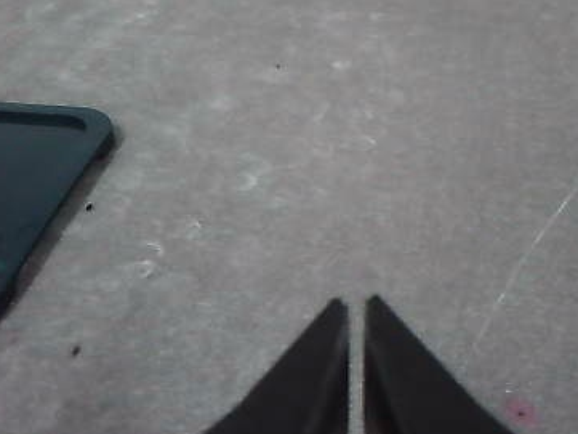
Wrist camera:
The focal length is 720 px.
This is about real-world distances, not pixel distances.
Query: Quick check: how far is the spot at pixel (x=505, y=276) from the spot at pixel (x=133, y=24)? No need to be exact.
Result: 320 millimetres
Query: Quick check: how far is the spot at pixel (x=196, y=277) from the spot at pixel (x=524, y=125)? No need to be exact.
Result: 209 millimetres
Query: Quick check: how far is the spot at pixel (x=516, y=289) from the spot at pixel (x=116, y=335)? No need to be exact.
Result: 158 millimetres
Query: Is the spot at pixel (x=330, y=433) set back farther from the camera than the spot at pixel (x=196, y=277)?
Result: nope
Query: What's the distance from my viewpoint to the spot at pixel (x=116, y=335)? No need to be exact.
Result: 280 millimetres
